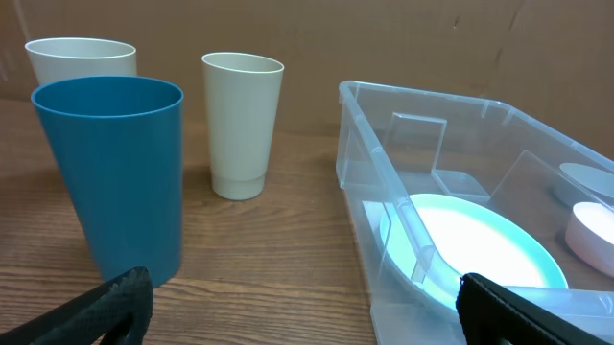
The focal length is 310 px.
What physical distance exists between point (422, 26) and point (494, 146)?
0.233 metres

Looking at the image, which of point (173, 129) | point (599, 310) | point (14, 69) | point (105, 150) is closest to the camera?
point (599, 310)

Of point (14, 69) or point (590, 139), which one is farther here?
point (590, 139)

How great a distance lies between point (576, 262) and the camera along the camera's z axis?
0.354 meters

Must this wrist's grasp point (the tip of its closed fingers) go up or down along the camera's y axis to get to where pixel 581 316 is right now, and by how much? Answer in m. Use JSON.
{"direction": "down", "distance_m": 0.036}

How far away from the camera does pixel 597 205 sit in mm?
338

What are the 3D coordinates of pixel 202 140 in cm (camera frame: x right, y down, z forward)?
(-18.0, -5.7, 53.2)

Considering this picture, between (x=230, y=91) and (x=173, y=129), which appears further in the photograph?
(x=230, y=91)

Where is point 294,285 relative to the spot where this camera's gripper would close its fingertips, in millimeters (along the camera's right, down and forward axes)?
(-13, 73, 202)

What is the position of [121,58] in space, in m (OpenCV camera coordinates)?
(-0.178, -0.109, 0.294)

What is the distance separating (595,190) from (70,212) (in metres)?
0.579

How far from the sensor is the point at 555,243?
1.244 feet

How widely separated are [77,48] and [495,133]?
57.4 centimetres

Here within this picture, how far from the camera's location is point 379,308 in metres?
0.260

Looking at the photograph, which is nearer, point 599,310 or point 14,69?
point 599,310

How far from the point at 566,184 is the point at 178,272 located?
45.3 cm

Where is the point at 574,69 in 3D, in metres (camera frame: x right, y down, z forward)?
(0.495, -0.194, 0.574)

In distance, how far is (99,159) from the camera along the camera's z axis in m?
0.190

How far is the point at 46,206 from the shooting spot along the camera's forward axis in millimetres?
339

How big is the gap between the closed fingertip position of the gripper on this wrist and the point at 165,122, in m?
0.157

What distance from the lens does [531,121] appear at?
1.463 feet

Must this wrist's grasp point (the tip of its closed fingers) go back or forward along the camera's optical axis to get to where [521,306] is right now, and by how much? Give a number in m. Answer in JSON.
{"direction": "back", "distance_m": 0.024}

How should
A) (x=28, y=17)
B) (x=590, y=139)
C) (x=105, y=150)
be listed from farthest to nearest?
(x=590, y=139), (x=28, y=17), (x=105, y=150)

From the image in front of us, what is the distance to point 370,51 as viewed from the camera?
0.542 m

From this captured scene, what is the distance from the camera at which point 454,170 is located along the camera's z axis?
53.5 centimetres

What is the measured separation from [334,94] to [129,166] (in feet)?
1.444

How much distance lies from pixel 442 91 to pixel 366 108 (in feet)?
0.668
